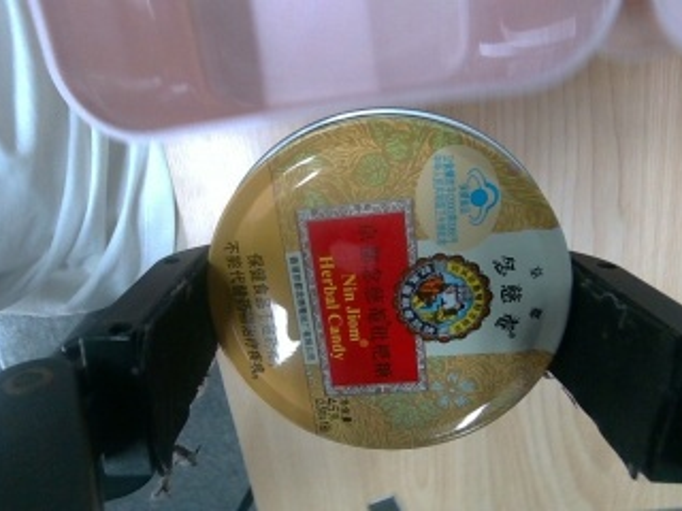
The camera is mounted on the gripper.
Find the round candy tin. Give the pixel, then the depth in meters. Answer 'not visible' if you can't see it.
(391, 279), 0.083 metres
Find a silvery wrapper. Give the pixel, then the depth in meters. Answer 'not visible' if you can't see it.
not visible
